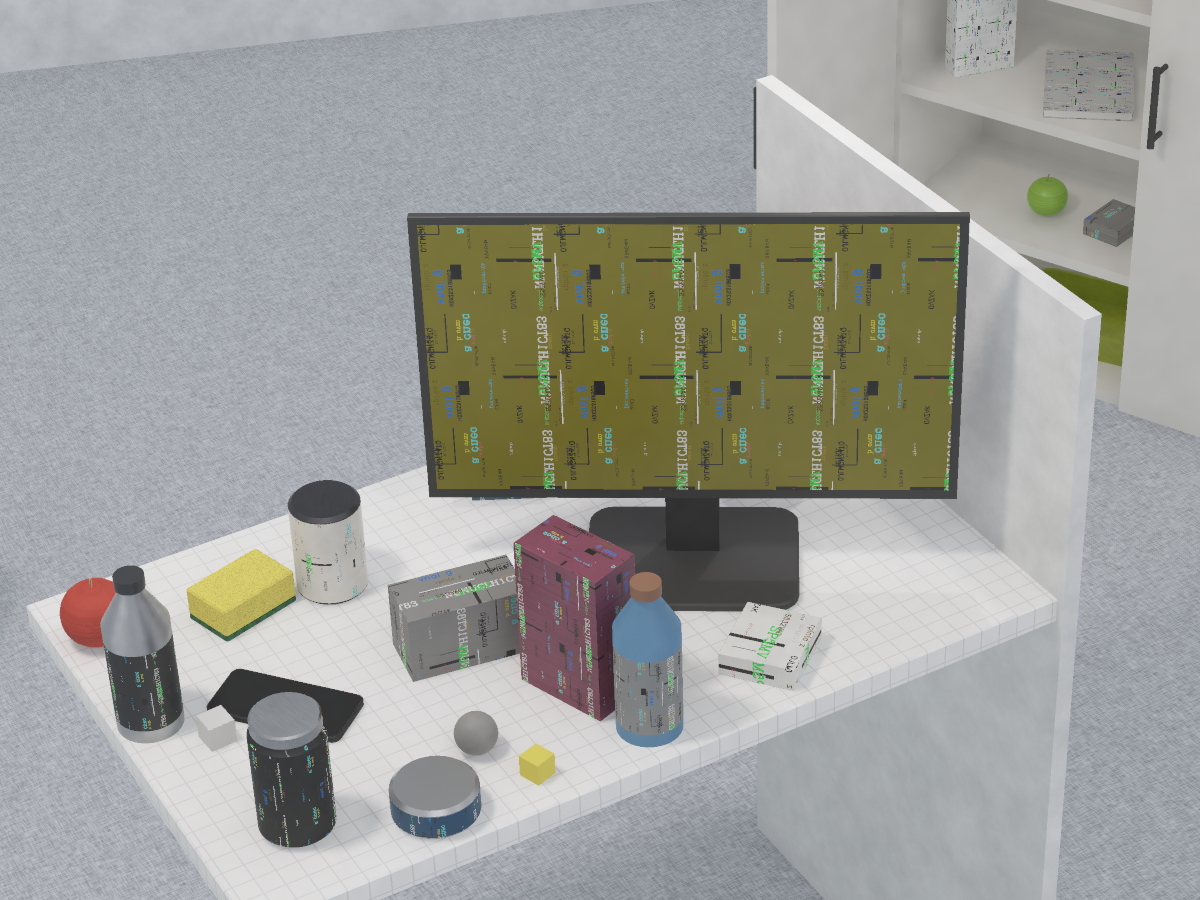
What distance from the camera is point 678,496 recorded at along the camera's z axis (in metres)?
3.019

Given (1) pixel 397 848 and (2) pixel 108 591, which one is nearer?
(1) pixel 397 848

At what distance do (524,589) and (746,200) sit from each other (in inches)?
94.43

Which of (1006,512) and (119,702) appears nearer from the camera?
(119,702)

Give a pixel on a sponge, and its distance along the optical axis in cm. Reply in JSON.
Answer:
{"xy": [241, 594], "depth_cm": 298.6}

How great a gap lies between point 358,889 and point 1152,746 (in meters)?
1.575

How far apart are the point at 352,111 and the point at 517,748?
280.7 cm

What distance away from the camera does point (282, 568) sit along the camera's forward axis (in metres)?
3.019

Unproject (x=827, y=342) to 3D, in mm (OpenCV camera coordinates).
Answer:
(223, -106, 2902)

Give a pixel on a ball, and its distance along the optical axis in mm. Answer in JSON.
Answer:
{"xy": [475, 733], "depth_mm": 2803}

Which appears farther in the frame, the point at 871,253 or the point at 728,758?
the point at 728,758

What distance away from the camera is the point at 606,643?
2822 millimetres

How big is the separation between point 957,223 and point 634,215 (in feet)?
1.011

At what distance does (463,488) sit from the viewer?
119.12 inches

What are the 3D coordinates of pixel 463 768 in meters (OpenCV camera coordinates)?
(-0.128, 0.298, 2.763)

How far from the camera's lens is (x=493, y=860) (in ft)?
12.473

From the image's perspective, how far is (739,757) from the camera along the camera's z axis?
3.951m

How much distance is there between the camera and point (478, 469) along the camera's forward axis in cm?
301.1

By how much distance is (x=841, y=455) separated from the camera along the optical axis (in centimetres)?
297.9
